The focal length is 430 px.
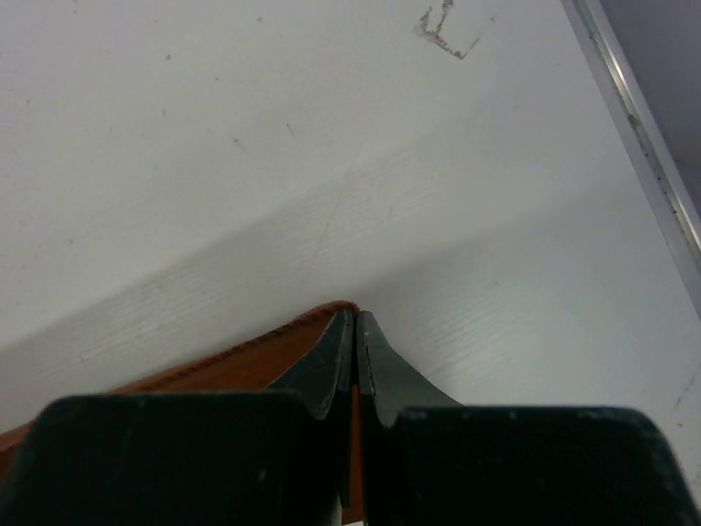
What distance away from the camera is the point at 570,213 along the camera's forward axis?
327mm

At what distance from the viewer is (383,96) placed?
0.324 meters

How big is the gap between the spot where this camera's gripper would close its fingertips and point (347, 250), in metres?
0.185

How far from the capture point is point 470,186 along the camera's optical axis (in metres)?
0.327

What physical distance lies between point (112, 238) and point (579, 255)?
1.190ft

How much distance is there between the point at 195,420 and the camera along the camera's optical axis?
0.108 feet

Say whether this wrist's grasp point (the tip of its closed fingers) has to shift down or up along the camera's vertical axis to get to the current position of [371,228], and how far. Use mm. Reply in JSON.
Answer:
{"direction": "up", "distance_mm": 49}

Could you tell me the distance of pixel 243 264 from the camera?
33.3 centimetres

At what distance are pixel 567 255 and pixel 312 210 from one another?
0.651ft

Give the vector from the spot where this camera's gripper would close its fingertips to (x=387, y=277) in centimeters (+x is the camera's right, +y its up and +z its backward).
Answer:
(2.3, 1.2, -18.3)

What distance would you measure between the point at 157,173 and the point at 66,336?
150 mm

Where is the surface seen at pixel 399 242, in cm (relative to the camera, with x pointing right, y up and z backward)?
(3.0, 2.1, -33.0)

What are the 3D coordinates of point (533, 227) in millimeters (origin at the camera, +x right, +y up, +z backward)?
(133, 32, -328)

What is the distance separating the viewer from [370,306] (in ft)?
1.094

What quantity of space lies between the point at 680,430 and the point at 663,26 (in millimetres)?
304

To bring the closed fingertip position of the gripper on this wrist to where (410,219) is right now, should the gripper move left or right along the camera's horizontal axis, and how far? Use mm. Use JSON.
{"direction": "right", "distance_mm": 40}

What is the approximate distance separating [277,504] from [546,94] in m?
0.356

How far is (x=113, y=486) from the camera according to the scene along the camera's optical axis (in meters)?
0.030

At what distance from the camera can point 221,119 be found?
0.327 m

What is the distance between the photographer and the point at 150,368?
0.340m

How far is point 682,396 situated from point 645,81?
0.247 metres

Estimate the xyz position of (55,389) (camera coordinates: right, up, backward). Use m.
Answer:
(-0.244, -0.096, -0.342)
